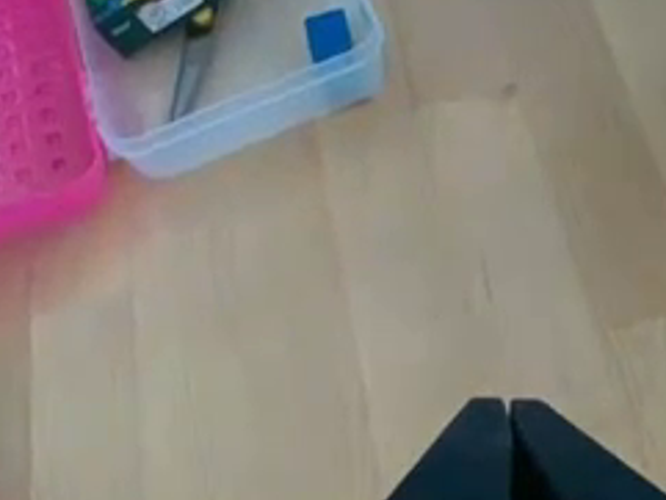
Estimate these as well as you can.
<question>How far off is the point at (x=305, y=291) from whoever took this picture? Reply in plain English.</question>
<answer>The distance between the lens and the point at (x=305, y=291) is 38.3 centimeters.</answer>
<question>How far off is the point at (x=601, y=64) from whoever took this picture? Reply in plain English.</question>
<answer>The distance between the lens and the point at (x=601, y=64) is 40.5 centimeters.</answer>
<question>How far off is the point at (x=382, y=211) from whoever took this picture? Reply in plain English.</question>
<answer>The distance between the lens and the point at (x=382, y=211) is 39.3 centimeters.</answer>
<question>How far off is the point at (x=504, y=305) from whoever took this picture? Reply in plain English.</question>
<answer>The distance between the lens and the point at (x=504, y=305) is 35.8 centimeters.</answer>
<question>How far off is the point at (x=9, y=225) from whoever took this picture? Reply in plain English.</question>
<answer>The distance between the lens and the point at (x=9, y=225) is 42.3 centimeters.</answer>
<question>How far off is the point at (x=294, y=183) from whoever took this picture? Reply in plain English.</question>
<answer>The distance between the lens and the point at (x=294, y=183) is 41.1 centimeters.</answer>
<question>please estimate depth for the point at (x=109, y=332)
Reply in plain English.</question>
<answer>The distance from the camera to the point at (x=109, y=332) is 39.5 centimeters.</answer>
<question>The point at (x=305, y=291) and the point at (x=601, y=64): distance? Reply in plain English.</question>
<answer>From the point at (x=305, y=291) to the point at (x=601, y=64) it is 17.1 centimeters.</answer>
